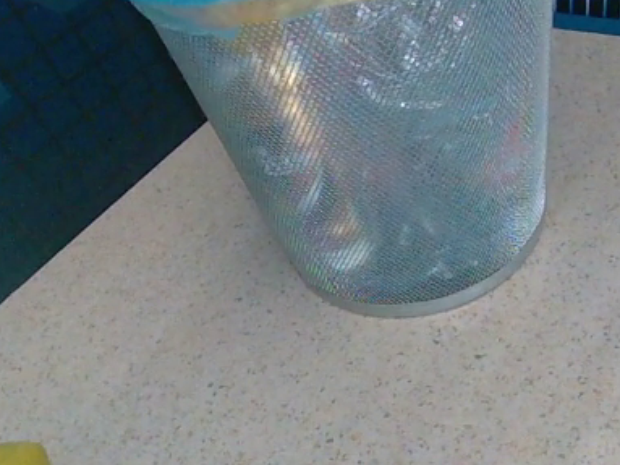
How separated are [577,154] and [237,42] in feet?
1.116

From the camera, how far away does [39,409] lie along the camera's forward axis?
1.617 ft

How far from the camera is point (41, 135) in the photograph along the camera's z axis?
585 millimetres

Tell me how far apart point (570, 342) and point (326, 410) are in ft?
0.548

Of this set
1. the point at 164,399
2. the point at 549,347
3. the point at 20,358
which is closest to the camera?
the point at 549,347

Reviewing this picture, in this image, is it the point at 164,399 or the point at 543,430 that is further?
the point at 164,399

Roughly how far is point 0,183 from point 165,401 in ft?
0.843

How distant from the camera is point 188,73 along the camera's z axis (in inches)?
13.53

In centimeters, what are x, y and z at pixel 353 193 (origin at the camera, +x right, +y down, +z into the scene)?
(2.6, -2.3, 37.1)

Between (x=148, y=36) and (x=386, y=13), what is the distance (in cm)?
41.0

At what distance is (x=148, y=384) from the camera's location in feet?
1.568

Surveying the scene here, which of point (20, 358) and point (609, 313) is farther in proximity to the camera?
point (20, 358)

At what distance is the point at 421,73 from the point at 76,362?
36.4cm

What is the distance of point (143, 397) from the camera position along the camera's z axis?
1.544ft

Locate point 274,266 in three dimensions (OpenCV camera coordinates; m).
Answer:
(-0.029, 0.028, 0.527)

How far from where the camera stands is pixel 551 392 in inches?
14.90

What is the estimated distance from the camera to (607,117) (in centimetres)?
53.6

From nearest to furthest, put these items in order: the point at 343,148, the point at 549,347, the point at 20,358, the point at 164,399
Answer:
the point at 343,148, the point at 549,347, the point at 164,399, the point at 20,358

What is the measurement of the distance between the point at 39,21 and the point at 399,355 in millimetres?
413

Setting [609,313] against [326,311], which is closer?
[609,313]

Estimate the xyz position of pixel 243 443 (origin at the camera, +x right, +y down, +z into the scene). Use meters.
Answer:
(-0.044, 0.140, 0.419)

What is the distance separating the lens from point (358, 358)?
44.0 cm

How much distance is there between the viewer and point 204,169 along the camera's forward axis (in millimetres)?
654
